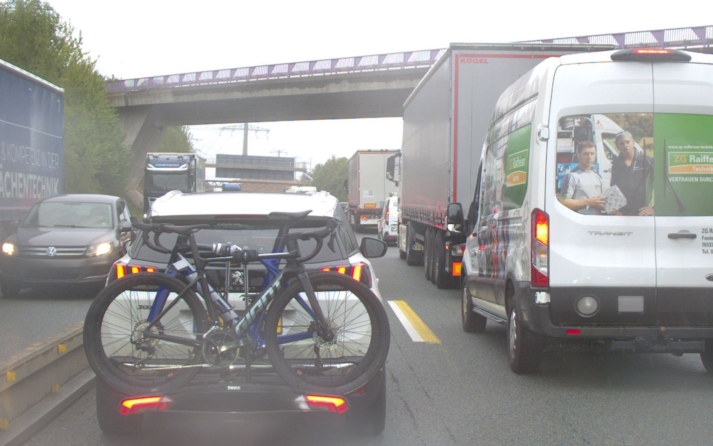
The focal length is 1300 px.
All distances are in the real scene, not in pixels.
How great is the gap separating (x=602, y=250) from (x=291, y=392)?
4.24 m

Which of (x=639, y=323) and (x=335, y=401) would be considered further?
(x=639, y=323)

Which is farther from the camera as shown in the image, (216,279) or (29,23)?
(29,23)

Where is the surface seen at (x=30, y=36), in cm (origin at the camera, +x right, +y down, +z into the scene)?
(-1536, -875, 6142)

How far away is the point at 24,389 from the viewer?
302 inches

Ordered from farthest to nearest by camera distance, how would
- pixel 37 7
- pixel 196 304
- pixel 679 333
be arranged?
pixel 37 7, pixel 679 333, pixel 196 304

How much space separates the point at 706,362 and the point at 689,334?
0.84 ft

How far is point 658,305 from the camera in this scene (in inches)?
407

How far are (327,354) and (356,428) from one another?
16.9 inches

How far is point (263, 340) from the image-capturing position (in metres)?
7.03

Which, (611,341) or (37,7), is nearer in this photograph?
(611,341)

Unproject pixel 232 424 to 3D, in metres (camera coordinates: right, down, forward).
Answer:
(-0.66, 1.06, 6.90)

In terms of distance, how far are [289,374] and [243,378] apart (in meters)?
0.25

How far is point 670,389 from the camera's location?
10.7 metres

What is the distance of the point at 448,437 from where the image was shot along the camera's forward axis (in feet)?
28.1

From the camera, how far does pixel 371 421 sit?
691 centimetres

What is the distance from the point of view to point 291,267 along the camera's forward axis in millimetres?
7020

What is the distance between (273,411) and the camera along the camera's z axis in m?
6.84

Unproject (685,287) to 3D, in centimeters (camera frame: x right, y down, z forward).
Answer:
(261, 51, 1038)

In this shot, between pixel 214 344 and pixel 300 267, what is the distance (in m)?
0.61

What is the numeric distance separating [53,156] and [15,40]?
1606 inches

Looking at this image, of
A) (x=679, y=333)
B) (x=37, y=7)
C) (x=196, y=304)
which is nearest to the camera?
(x=196, y=304)

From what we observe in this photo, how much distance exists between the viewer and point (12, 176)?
23.5 meters
